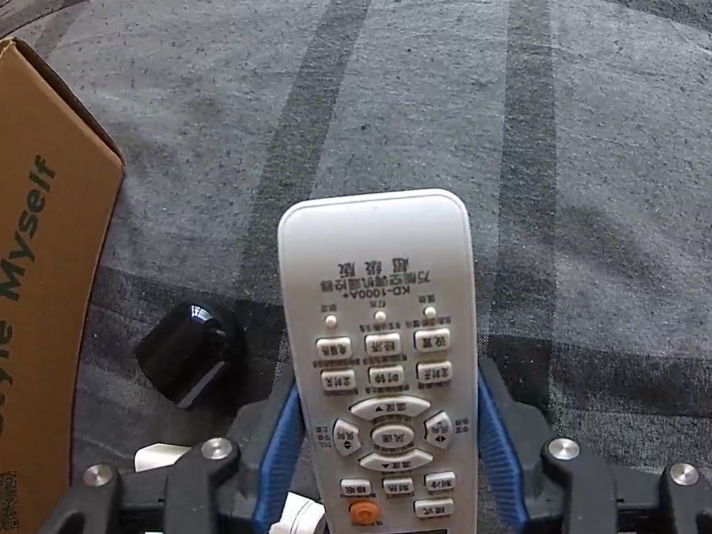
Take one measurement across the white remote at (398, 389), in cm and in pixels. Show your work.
Real span ≈ 4.5 cm
Opposite edges: (301, 399), (476, 382)
Span in the image = √((476 − 301)² + (399 − 382)²) = 176 px
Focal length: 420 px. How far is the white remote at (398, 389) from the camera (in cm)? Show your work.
Distance = focal length × real span ÷ span in the image = 420 × 4.5 ÷ 176 = 10.7 cm
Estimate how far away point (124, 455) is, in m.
0.162
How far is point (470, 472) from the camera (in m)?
0.107
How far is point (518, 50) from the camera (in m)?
0.218
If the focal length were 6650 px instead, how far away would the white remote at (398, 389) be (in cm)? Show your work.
Distance = focal length × real span ÷ span in the image = 6650 × 4.5 ÷ 176 = 170.0 cm
